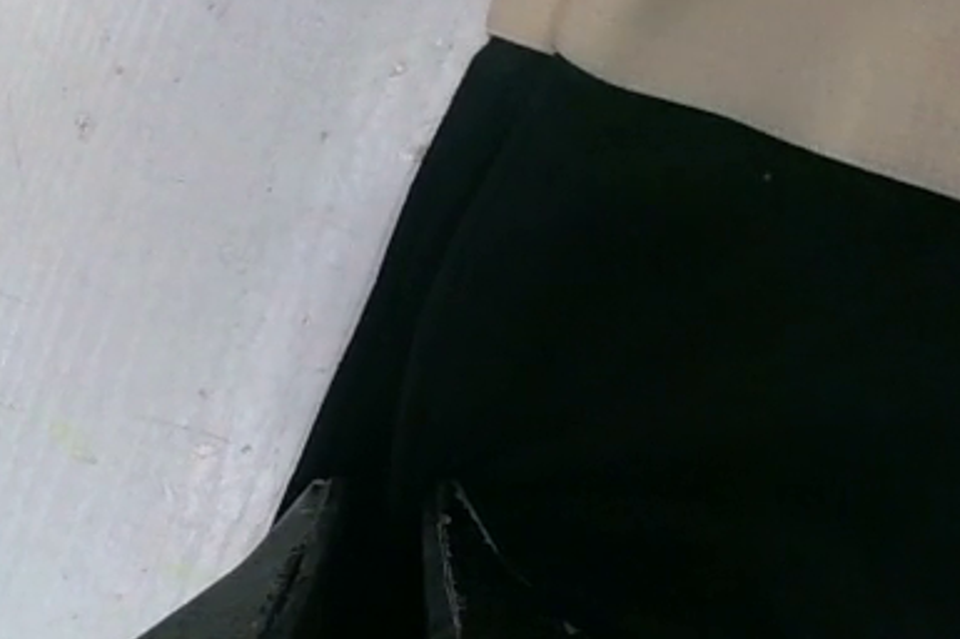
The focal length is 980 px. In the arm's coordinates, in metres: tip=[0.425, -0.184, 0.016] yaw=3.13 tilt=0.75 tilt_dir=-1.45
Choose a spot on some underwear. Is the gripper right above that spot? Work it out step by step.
Underwear: at (794, 310)
Where the gripper would land: (389, 492)
Gap right in the picture: about 0.059 m
Gap up in the picture: about 0.029 m
Picture right, in the arm's axes = (cos(yaw), sin(yaw)) = (cos(3.13), sin(3.13)) = (-1.000, 0.012)
Picture up, in the arm's axes = (-sin(yaw), cos(yaw)) = (-0.012, -1.000)
Move = gap right * picture right + gap up * picture up = 0.059 * (-1.000, 0.012) + 0.029 * (-0.012, -1.000) = (-0.059, -0.028) m
Goal = tip + move = (0.425, -0.184) + (-0.059, -0.028) = (0.366, -0.212) m
Length of the move = sqrt((-0.059)^2 + (-0.028)^2) = 0.065 m
Lined up (within 0.02 m)? 0.065 >= 0.02, so no
